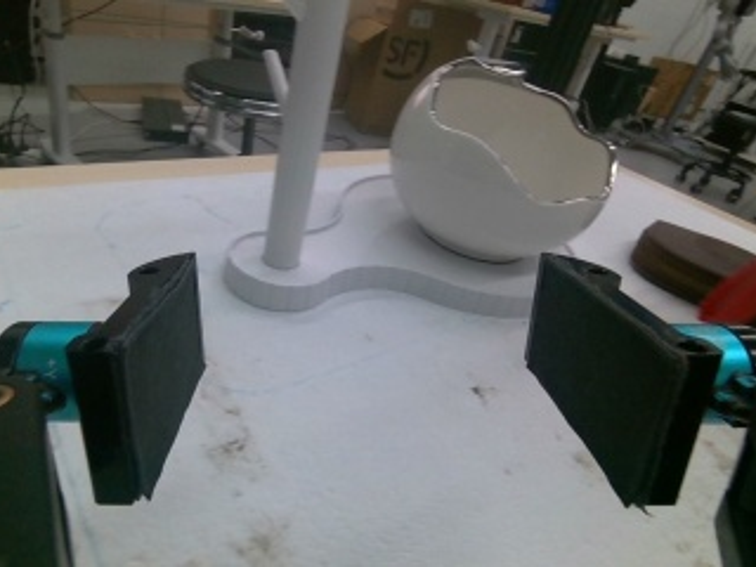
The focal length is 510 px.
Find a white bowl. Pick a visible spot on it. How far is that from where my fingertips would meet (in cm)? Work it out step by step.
Where the fingertips would meet: at (365, 317), depth ≈ 11.4 cm
White bowl: at (504, 171), depth ≈ 26.5 cm
Forward = object depth - fingertip depth = 26.5 - 11.4 = 15.1 cm
Right of the fingertips ≈ 8.5 cm
Down from the fingertips ≈ -6.6 cm
Straight-line distance = √(forward² + right² + down²) = √(15.1² + 8.5² + (-6.6)²) = 18.5 cm
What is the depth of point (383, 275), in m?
0.297
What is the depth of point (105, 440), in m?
0.071
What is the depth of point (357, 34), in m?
2.625
